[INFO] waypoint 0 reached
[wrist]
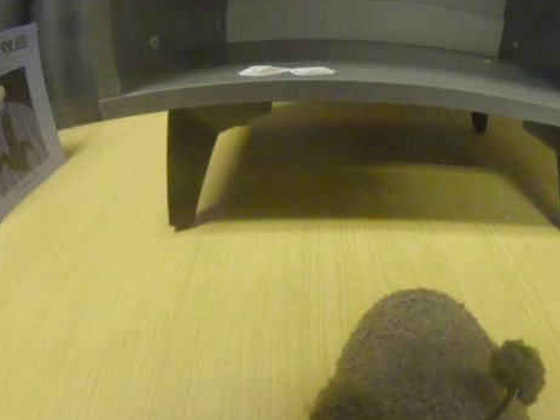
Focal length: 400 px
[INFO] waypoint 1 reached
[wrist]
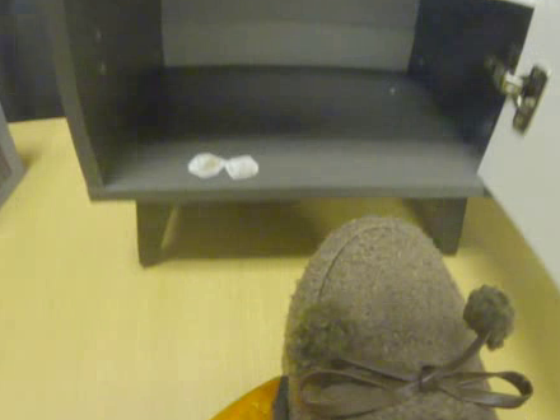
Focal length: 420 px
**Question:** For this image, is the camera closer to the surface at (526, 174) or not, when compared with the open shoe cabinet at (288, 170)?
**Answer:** yes

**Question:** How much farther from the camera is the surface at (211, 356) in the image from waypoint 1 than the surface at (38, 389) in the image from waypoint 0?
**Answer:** 152mm

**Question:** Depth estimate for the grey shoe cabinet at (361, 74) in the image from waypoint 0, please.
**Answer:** 228mm

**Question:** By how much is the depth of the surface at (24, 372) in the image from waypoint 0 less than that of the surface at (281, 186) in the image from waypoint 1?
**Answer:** 130mm

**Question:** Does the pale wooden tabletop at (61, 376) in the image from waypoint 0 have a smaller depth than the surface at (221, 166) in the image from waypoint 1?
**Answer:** yes

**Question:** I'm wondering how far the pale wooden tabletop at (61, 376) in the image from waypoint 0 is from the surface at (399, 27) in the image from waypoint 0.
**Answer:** 523mm

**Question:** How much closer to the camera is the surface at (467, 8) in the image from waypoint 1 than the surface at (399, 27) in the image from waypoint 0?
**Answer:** 76mm

